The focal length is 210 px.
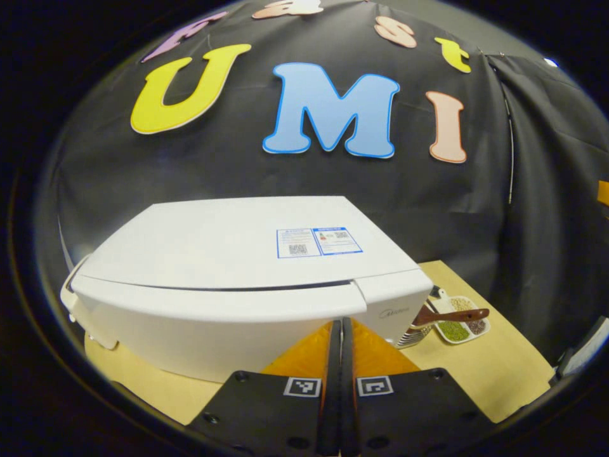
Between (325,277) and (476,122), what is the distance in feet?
2.734

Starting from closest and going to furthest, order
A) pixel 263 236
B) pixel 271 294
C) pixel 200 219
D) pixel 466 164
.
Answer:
pixel 271 294, pixel 263 236, pixel 200 219, pixel 466 164

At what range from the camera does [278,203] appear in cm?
34.4

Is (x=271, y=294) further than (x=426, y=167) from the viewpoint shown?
No

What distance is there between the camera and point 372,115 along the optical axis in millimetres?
440

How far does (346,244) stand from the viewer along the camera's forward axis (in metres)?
0.216

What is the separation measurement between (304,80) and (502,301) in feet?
3.935

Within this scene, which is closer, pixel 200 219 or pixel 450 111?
pixel 200 219

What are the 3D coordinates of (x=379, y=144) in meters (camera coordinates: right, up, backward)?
(0.192, 0.261, -0.477)

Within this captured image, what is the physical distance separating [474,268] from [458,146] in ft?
1.875

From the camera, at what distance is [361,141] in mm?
470

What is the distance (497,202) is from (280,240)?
0.850 meters

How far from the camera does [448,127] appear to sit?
0.457 m

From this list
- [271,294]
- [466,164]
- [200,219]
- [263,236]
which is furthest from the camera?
[466,164]

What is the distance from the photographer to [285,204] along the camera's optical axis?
1.120 ft

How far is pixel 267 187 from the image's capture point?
0.495 meters

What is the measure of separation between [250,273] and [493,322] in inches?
24.49

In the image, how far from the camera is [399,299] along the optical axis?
0.151 meters

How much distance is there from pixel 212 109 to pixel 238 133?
11.1 cm

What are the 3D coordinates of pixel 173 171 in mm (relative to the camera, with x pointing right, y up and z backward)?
(-341, 161, -420)

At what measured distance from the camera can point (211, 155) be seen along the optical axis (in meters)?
0.430

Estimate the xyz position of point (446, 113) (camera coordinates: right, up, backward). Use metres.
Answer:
(0.441, 0.441, -0.436)

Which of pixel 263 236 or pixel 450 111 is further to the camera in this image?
pixel 450 111
